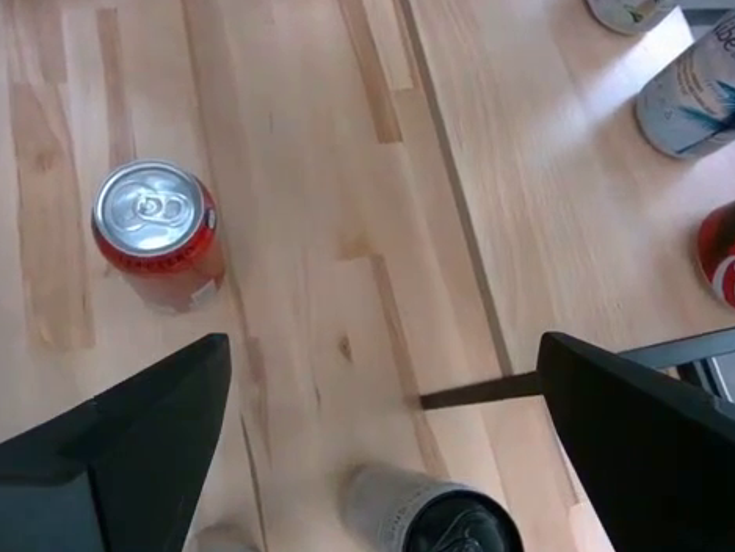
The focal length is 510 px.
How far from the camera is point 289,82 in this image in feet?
1.428

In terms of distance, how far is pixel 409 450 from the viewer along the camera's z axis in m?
0.374

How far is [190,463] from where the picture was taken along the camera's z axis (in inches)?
3.35

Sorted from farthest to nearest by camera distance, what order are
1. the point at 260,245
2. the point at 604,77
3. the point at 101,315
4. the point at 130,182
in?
the point at 260,245
the point at 101,315
the point at 604,77
the point at 130,182

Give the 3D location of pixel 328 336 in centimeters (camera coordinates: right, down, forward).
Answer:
(-3.0, 4.5, 38.3)

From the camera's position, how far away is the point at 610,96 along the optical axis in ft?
1.027

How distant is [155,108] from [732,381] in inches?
63.33

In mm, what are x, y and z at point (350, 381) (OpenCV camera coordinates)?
(-13, 78, 378)

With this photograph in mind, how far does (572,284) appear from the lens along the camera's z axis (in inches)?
10.63

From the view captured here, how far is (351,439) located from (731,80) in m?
0.306

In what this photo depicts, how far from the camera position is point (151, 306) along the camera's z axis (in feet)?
1.147

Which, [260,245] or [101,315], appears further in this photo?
[260,245]

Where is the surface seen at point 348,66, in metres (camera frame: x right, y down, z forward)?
(-0.017, -0.187, 0.452)

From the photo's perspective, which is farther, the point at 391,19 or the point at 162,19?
the point at 391,19

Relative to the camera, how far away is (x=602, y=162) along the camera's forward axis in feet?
0.976

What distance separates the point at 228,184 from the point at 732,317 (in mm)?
343

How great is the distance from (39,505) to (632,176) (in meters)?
0.322

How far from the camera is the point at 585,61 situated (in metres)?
0.317

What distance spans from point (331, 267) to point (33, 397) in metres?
0.223

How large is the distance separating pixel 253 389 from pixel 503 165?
225 millimetres

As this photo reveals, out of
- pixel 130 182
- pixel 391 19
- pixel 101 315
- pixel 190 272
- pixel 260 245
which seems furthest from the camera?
pixel 391 19

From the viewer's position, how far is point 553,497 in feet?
1.271

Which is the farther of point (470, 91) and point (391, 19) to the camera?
point (391, 19)
